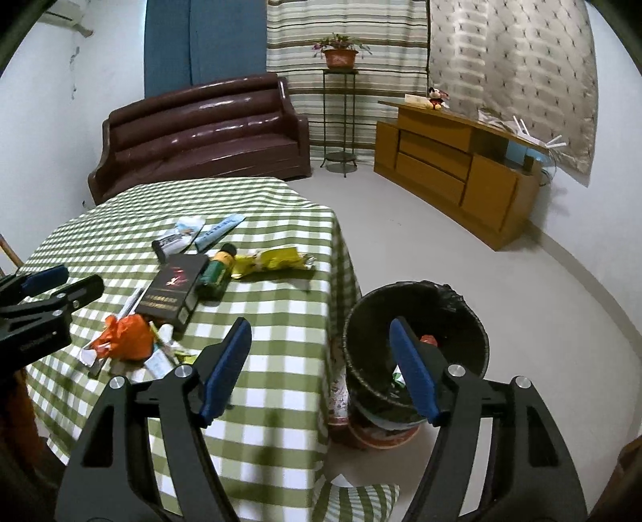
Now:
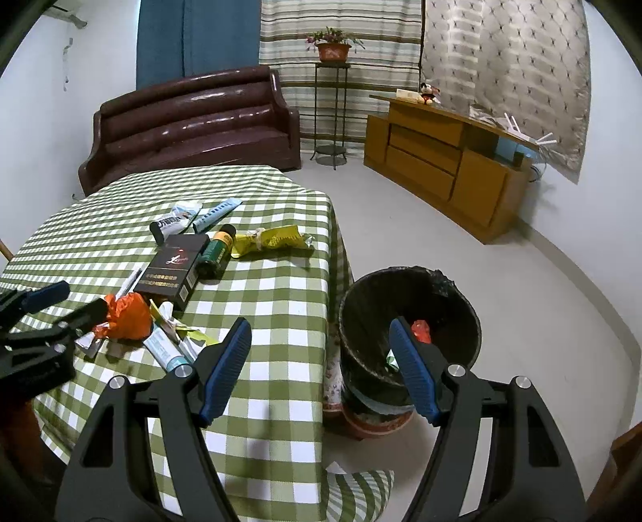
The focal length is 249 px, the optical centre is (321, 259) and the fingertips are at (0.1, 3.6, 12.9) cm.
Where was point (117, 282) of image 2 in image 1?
[121, 300]
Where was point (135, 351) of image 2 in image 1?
[136, 370]
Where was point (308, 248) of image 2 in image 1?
[309, 269]
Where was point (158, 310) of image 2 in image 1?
[158, 333]
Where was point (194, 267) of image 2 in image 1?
[193, 289]
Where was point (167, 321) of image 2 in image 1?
[167, 345]
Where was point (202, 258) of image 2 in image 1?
[202, 280]
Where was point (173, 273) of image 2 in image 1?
[173, 295]
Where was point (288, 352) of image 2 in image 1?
[284, 380]
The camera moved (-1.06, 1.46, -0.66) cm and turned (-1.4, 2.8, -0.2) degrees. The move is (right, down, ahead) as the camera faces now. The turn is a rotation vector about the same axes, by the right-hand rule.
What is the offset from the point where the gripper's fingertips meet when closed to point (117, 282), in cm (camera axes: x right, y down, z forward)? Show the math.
Match in image 1: (121, 300)
Lens distortion: too large to triangulate
Estimated depth ~ 21.1 cm
Right of the camera ~ -23.2 cm
Down from the camera ~ 2.6 cm
Offset = (right, down, depth) - fingertips = (-23.2, 2.6, 21.1) - (0.1, 3.6, 12.9) = (-23.3, -1.0, 8.2) cm
Would the fingertips close on that exact spot? no
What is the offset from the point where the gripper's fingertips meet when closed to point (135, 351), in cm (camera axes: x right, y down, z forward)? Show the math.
Match in image 1: (136, 370)
Lens distortion: too large to triangulate
Estimated depth ~ 15.4 cm
Right of the camera ~ -15.6 cm
Down from the camera ~ 7.6 cm
Offset = (right, down, depth) - fingertips = (-15.6, 7.6, 15.4) - (0.1, 3.6, 12.9) = (-15.7, 4.0, 2.5) cm
Would the fingertips close on that exact spot? no
